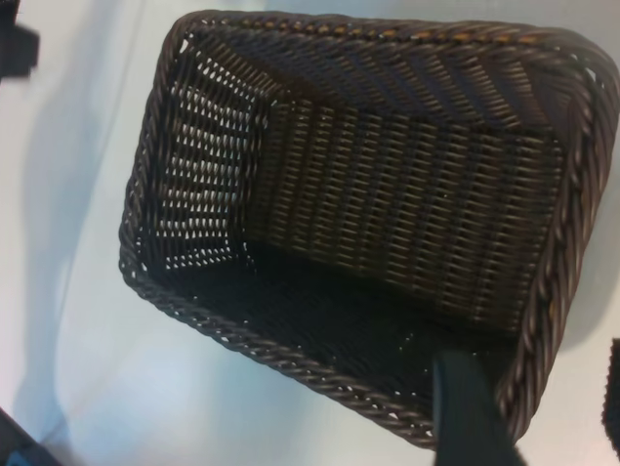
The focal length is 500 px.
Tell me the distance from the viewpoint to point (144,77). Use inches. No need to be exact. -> About 22 in.
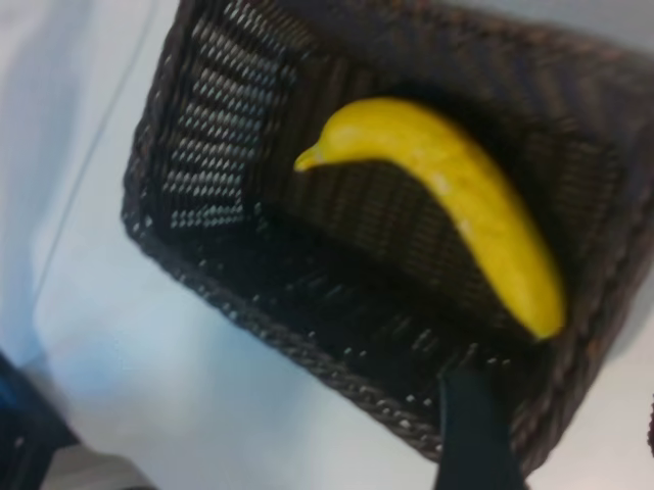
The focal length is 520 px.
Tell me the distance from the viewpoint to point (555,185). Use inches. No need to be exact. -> About 12 in.
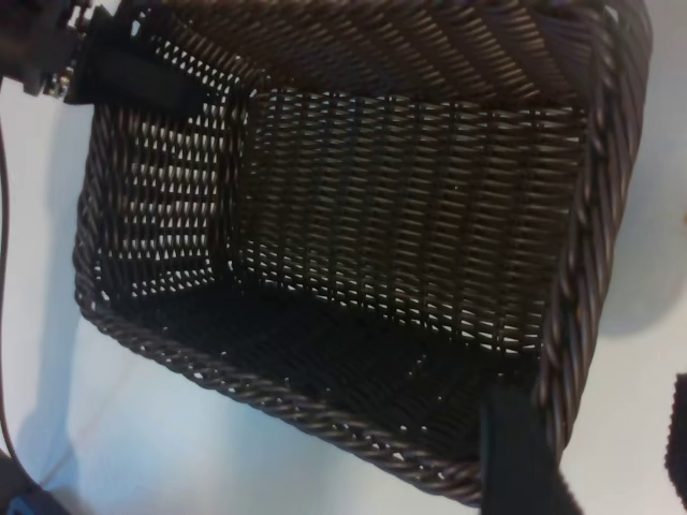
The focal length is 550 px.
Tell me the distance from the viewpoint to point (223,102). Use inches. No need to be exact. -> About 16 in.
